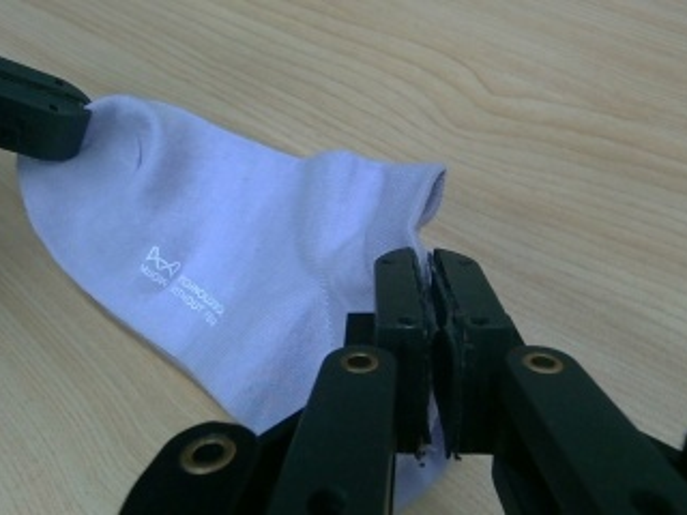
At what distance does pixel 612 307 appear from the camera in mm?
151

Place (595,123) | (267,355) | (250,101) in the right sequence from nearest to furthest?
(267,355), (595,123), (250,101)

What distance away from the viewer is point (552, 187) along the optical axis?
0.581ft

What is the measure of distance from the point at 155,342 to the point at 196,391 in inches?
0.90

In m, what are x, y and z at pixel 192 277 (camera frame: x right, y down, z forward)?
(-0.053, 0.007, 0.170)

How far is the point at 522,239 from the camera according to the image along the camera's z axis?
16.9 cm

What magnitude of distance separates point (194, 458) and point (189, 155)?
0.14 metres

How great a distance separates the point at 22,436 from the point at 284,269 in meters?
0.12

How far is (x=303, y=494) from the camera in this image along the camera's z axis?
47mm

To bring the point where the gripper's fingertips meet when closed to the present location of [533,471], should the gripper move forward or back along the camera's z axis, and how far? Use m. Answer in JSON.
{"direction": "back", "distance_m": 0.051}

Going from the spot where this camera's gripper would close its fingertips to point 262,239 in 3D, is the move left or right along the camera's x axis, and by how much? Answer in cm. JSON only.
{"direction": "left", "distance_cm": 4.5}

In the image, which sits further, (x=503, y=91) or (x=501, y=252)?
(x=503, y=91)

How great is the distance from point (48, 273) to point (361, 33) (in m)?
0.18

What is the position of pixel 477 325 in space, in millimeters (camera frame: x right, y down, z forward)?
(22, 11, 76)

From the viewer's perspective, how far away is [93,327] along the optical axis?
18.8 cm

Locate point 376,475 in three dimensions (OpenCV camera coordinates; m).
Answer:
(0.004, 0.023, 0.049)

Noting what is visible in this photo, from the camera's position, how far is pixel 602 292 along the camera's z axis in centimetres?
15.4

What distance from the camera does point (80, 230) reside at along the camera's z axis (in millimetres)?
178

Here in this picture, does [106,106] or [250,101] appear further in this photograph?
[250,101]

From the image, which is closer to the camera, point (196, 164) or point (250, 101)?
point (196, 164)

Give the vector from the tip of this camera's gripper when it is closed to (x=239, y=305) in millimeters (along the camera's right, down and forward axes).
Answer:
(-51, 9, 42)

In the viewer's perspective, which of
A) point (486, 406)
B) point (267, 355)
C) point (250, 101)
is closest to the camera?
point (486, 406)

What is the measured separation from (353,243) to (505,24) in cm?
17.2

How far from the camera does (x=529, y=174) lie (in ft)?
0.60

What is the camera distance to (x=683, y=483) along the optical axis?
0.147ft

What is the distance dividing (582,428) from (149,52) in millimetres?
284

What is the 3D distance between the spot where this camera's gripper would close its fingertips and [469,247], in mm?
68
